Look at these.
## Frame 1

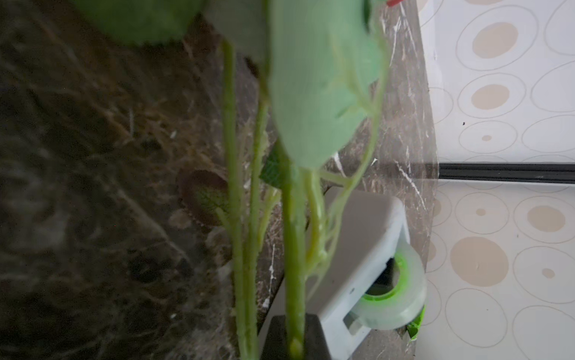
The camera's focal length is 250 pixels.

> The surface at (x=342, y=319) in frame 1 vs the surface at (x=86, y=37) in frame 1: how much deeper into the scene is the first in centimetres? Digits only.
5.7
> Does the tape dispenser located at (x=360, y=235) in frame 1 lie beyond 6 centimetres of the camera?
yes
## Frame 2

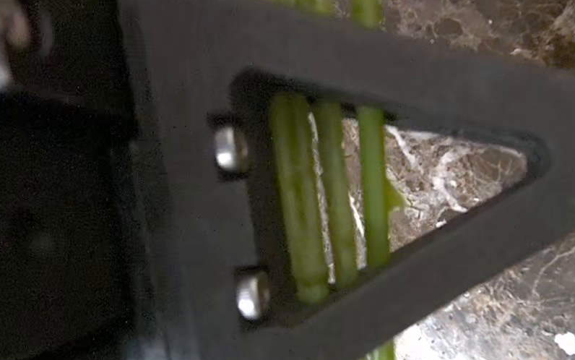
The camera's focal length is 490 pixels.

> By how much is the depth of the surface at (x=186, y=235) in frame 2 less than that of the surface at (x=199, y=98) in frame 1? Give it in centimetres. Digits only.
2.4
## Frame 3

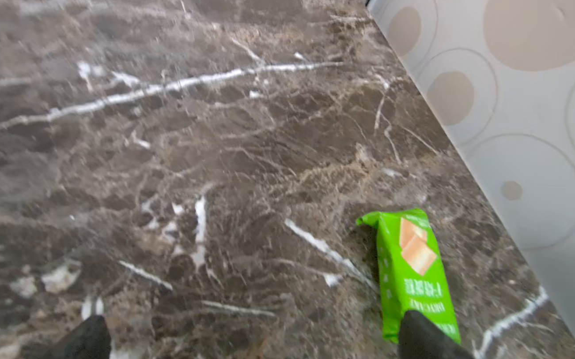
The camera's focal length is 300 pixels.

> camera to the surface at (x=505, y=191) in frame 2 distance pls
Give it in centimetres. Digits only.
7.8
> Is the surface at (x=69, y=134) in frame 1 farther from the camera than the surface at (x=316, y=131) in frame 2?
no
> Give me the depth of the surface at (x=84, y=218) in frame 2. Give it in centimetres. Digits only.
7.0
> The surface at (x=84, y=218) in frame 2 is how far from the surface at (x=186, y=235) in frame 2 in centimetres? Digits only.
1.4
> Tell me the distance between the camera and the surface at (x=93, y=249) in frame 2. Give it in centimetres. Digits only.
7.0
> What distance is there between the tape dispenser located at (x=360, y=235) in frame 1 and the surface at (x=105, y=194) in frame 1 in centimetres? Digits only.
11.6
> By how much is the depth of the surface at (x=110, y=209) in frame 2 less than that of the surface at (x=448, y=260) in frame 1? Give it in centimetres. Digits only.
49.8
